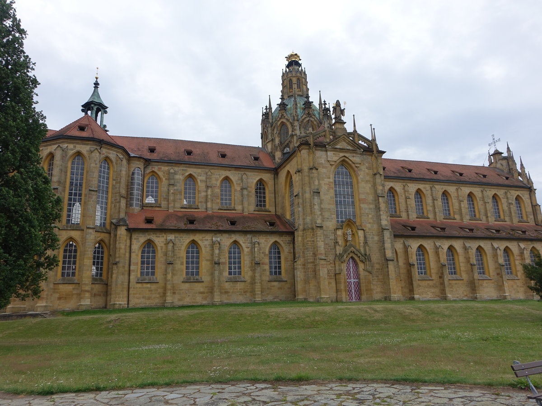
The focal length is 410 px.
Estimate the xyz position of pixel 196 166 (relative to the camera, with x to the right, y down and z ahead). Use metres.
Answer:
(-8.08, -3.95, 44.69)

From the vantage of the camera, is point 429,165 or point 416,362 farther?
point 429,165

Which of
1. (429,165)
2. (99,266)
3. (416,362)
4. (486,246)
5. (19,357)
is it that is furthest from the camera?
(429,165)

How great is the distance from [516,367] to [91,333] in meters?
22.4

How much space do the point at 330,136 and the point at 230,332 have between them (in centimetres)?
2516

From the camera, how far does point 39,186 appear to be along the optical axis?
20.0 metres

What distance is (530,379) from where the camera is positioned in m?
10.5

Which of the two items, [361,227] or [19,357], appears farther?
[361,227]

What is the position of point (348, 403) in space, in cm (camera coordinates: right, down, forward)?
(157, 405, 830)

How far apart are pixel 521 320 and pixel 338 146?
73.5 feet

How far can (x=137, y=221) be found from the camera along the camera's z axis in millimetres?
38875

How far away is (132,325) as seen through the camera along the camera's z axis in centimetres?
2514

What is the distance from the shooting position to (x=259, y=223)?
42.2m

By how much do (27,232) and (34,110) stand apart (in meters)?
6.21

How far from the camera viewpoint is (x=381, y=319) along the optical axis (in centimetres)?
2658

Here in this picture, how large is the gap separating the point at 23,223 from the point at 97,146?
20294mm

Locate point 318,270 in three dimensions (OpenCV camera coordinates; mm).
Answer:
(4307, 6103, 37156)

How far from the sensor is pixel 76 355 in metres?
16.4

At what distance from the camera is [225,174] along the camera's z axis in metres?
45.5

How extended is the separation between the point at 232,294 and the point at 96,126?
21308 millimetres

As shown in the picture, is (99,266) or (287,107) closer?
(99,266)

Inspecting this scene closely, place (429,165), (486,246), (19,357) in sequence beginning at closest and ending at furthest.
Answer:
(19,357) < (486,246) < (429,165)

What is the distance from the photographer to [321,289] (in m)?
36.6
